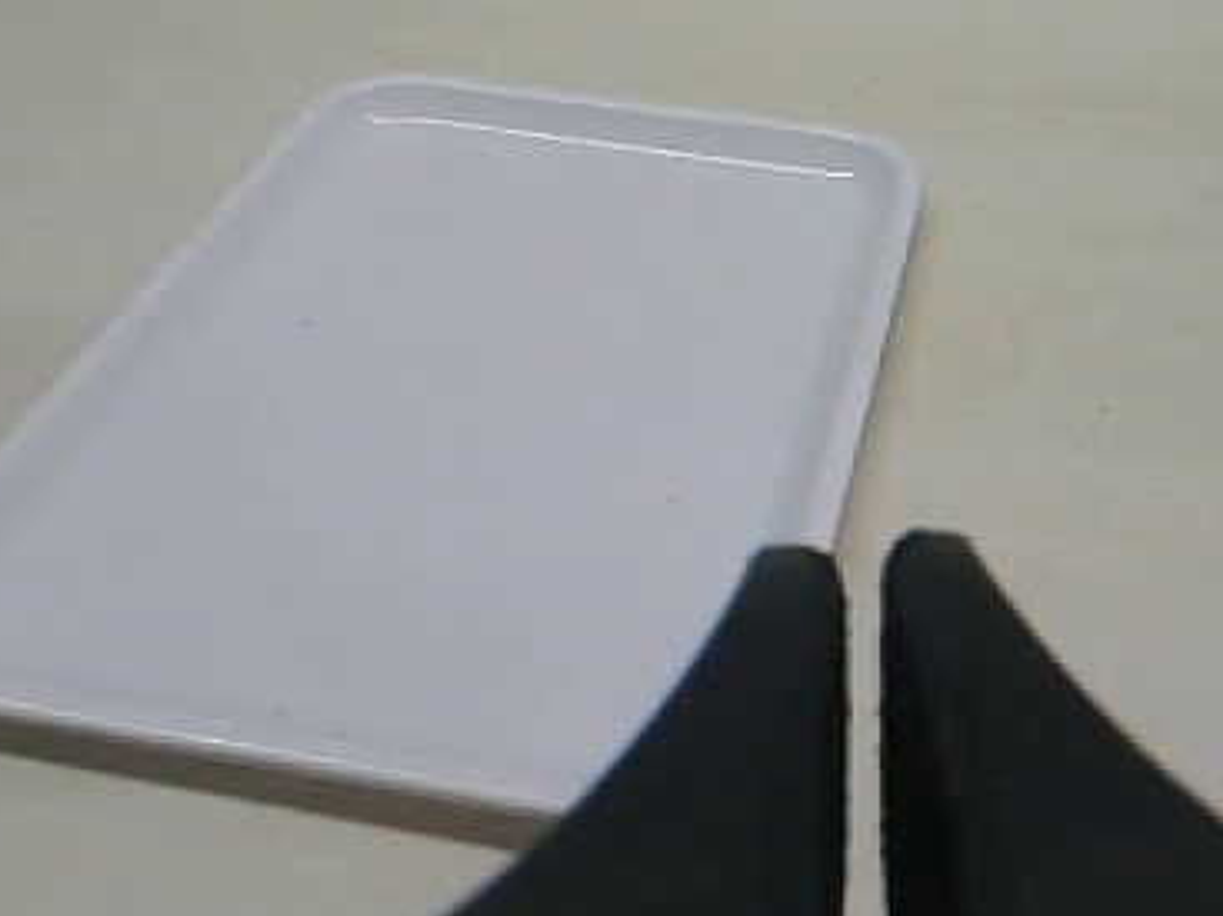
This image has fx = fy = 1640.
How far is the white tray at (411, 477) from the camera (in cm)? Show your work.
Real span ~ 19.6 cm
Opposite edges: (77, 361), (840, 501)
Span in the image = sqrt((840 - 77)**2 + (501 - 361)**2) = 776 px
Depth = focal length * real span / span in the image = 1640 * 19.6 / 776 = 41.4 cm
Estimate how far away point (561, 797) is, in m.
0.319
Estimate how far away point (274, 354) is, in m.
0.433
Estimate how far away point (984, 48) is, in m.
0.582
